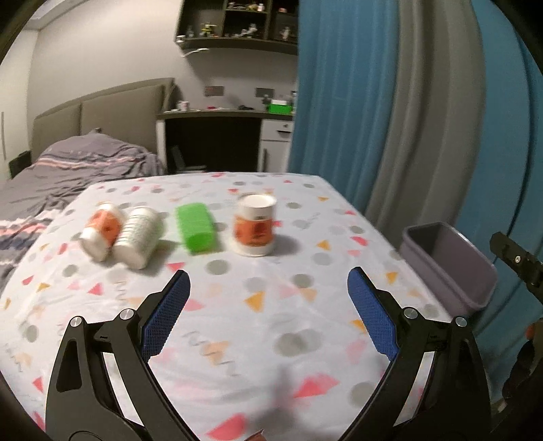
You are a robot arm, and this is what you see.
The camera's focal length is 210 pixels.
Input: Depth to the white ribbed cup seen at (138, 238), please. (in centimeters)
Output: 23.9 cm
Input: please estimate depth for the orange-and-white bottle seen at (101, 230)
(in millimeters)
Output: 236 mm
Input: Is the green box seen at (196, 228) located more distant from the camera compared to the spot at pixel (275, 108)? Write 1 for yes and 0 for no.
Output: 0
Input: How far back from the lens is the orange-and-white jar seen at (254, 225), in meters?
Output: 0.288 m
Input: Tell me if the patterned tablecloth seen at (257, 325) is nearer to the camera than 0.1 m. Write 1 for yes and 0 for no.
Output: 0
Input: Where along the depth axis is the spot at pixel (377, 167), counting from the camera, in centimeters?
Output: 57.9 cm
